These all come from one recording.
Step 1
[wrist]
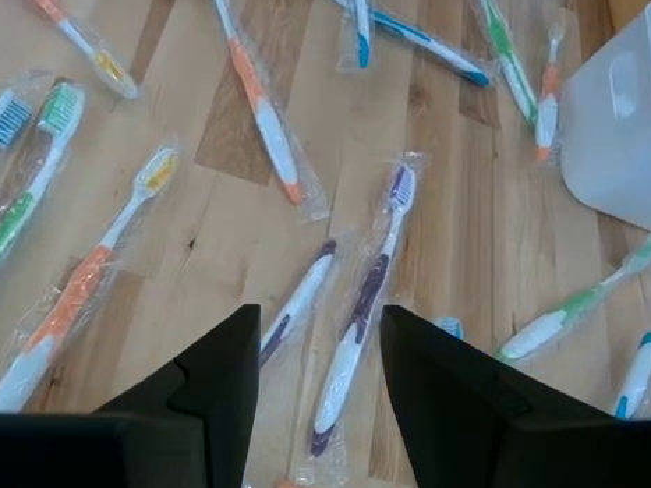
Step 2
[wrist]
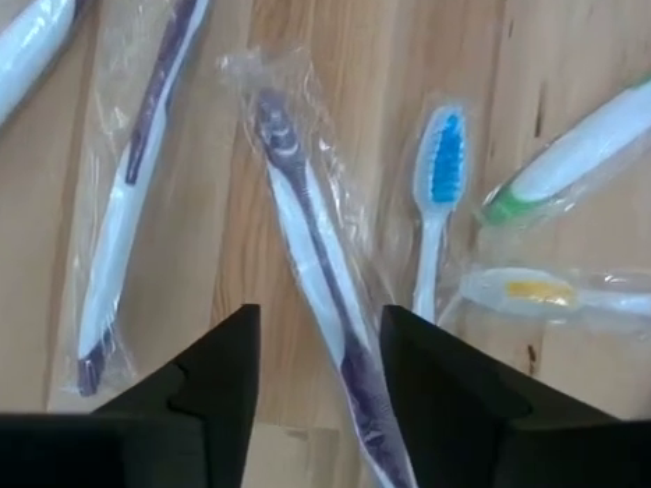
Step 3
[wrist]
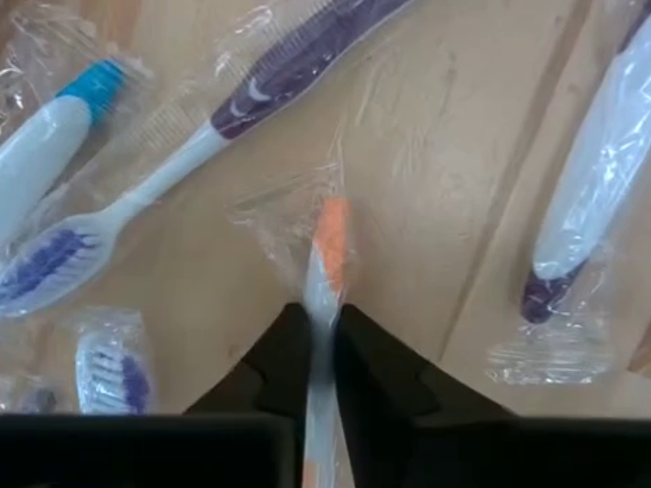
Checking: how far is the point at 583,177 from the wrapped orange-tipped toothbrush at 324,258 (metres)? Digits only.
0.055
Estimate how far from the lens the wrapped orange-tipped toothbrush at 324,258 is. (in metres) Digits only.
0.101
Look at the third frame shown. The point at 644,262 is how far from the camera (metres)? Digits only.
0.108
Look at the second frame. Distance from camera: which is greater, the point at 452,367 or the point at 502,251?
point at 502,251
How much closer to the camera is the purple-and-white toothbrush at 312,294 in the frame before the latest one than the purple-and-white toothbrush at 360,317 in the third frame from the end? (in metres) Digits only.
0.127
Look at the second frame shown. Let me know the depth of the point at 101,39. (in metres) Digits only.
0.126
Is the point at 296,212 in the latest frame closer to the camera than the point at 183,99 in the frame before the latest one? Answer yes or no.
yes
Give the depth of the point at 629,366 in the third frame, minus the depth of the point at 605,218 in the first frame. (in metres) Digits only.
-0.272
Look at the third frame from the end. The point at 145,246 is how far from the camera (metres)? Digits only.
0.230
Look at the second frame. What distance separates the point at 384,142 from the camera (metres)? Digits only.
0.141
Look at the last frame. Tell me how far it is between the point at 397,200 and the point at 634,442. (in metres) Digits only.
0.069
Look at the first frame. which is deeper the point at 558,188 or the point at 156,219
point at 558,188
